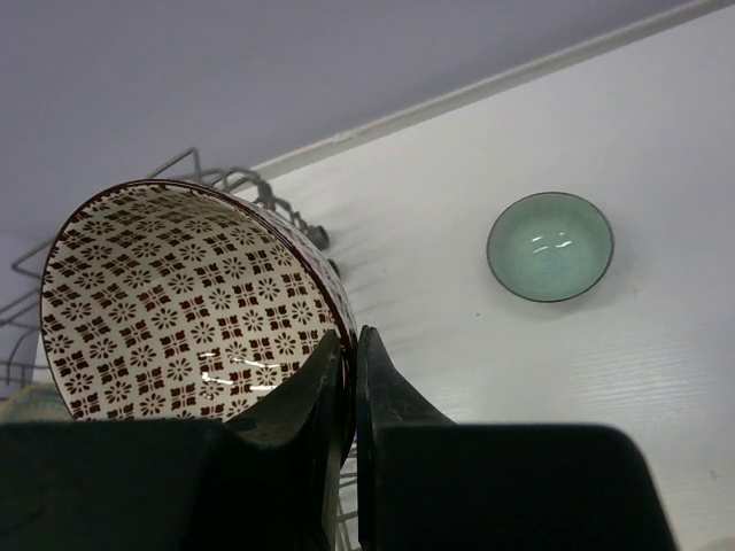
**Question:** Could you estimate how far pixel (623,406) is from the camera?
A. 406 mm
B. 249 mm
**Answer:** A

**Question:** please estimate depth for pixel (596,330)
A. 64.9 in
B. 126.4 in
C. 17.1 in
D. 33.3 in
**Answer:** C

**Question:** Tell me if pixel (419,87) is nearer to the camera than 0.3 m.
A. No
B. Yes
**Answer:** A

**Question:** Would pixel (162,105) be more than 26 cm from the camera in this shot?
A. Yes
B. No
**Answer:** A

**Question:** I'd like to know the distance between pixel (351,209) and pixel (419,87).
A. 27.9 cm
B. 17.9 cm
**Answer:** B

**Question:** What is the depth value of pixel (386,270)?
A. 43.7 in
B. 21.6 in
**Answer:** B

